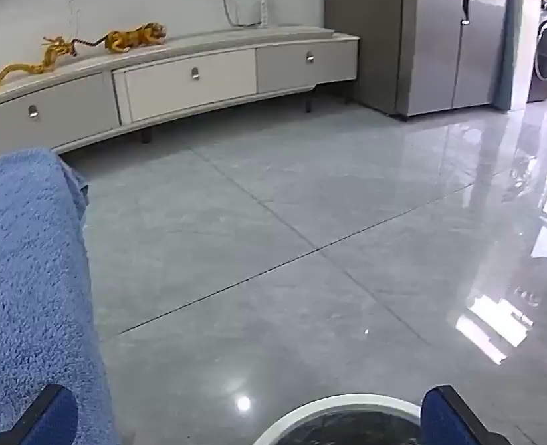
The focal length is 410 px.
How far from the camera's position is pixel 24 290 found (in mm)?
232

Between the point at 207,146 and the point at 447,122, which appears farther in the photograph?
the point at 447,122

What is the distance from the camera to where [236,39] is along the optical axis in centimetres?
158.4

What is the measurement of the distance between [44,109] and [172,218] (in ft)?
2.164

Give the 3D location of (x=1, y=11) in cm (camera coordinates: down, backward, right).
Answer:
(-87.6, -119.1, -103.4)

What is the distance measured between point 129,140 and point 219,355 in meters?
1.241

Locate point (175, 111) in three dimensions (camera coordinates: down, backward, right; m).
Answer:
(-0.451, -1.569, -0.386)

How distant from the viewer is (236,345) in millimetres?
775

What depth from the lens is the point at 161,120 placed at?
1.558 metres

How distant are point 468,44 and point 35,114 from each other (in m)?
2.036

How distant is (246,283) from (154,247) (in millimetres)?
288

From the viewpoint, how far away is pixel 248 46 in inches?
63.13

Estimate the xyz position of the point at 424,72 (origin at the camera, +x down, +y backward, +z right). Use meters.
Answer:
(-0.724, -1.767, 0.716)

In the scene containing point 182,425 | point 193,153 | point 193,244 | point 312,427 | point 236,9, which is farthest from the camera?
point 236,9

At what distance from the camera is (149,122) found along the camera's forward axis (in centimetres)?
152.5

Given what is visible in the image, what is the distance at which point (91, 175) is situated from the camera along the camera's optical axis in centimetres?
142.4

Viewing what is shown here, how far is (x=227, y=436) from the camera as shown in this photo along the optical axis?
0.607m

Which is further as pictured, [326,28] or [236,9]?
[326,28]

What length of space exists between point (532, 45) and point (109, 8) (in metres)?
2.431

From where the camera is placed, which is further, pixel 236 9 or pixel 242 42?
pixel 236 9

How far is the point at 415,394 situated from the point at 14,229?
68.7 cm

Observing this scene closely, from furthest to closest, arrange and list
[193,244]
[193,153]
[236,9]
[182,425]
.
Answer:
[236,9] > [193,153] > [193,244] > [182,425]

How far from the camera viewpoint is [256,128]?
5.782 ft
